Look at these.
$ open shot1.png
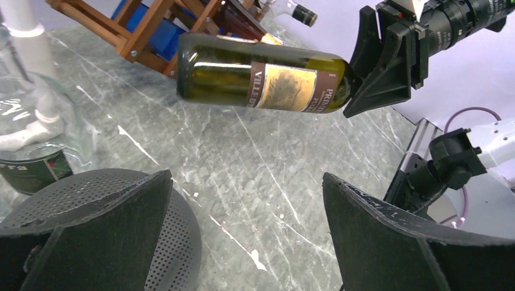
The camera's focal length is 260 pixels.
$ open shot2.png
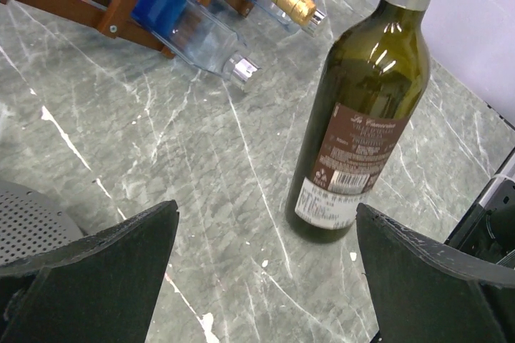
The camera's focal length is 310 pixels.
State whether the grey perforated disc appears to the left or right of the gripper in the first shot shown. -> left
